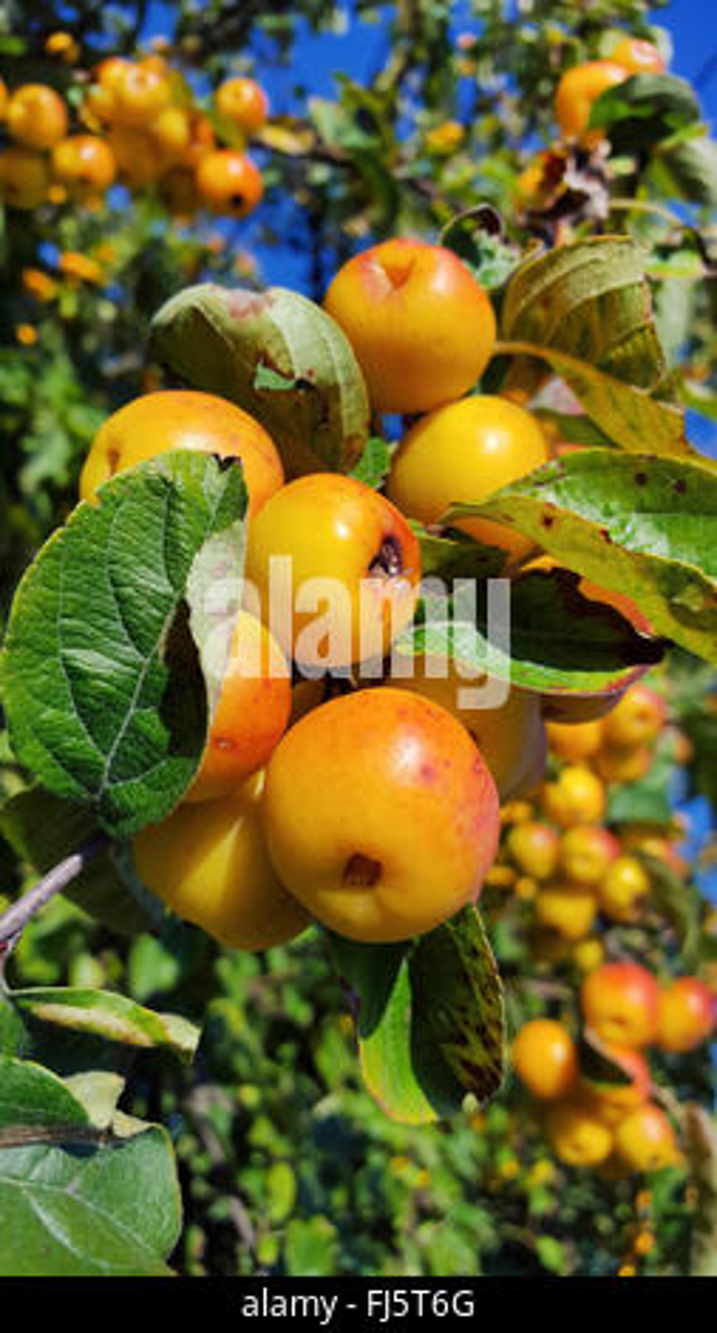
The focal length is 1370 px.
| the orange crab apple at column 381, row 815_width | 1 inch |
